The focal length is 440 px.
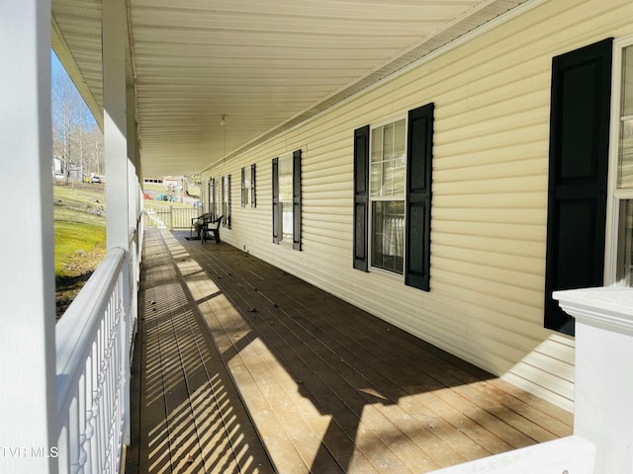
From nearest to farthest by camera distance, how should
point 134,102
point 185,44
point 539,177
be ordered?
point 539,177
point 185,44
point 134,102

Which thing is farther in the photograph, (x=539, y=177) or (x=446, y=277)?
(x=446, y=277)

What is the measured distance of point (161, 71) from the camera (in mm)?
4379

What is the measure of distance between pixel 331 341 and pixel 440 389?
4.30 feet

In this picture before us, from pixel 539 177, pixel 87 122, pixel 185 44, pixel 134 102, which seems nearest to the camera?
pixel 539 177

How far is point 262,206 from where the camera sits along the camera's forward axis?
9953 millimetres

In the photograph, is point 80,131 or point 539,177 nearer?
point 539,177

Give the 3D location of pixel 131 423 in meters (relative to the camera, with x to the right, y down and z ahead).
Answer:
(-1.13, 1.14, 2.65)

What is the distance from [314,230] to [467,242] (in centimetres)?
362

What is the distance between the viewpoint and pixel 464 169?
3717 mm

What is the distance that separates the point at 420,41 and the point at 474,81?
1.91 ft

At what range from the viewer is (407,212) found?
4.44 meters

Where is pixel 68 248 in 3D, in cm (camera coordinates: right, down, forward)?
(-371, 17, 651)

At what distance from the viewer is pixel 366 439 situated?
247 centimetres

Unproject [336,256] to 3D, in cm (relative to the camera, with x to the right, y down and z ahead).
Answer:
(29, 28, 621)

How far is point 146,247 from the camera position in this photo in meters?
12.9

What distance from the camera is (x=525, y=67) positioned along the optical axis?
3.10 m

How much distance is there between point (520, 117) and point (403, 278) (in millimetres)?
2064

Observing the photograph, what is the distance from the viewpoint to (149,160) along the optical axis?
14305 mm

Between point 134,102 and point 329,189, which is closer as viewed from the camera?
point 134,102

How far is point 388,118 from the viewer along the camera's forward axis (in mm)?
4824

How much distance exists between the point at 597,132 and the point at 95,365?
284 centimetres

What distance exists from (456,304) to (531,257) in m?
0.93
